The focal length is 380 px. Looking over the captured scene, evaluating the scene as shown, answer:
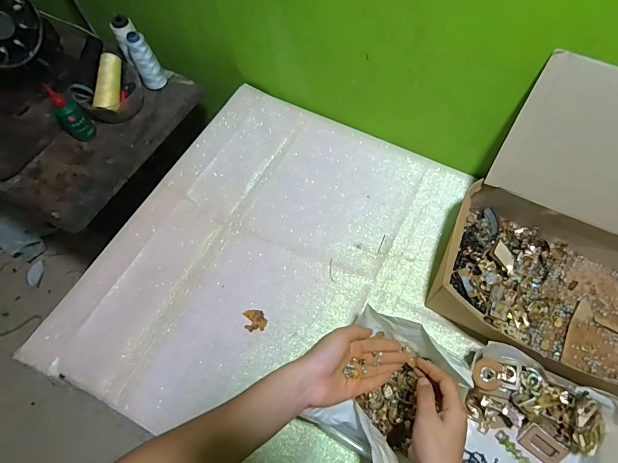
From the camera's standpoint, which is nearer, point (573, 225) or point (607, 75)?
point (607, 75)

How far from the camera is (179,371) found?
576 millimetres

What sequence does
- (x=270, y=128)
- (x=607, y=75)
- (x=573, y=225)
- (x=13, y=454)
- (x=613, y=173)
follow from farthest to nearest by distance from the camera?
(x=13, y=454), (x=270, y=128), (x=573, y=225), (x=613, y=173), (x=607, y=75)

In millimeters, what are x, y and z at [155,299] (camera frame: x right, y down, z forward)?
(-242, 109, 621)

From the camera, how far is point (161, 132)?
0.775 metres

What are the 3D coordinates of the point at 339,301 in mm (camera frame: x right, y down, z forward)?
(50, 113, 603)

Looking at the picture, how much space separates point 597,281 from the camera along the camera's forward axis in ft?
1.879

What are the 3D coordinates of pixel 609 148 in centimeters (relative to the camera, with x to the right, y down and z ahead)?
(39.1, -10.9, 46.8)

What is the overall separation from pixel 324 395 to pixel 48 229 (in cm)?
138.8

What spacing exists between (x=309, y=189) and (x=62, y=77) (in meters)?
0.579

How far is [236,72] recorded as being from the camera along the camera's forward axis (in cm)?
76.6

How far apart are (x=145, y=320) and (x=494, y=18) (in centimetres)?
64.3

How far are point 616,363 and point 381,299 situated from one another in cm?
34.8

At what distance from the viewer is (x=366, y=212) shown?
2.180 ft

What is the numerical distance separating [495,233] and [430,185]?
0.473ft

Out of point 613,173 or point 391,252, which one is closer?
point 613,173

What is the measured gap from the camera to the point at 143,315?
0.610 meters

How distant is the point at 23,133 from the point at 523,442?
3.269ft

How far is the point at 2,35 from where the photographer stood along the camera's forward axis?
66.6 cm

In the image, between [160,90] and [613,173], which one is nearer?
[613,173]

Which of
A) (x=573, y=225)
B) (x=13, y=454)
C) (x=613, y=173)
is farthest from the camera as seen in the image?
(x=13, y=454)

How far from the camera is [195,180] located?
70.4 cm

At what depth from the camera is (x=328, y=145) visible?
2.371 ft
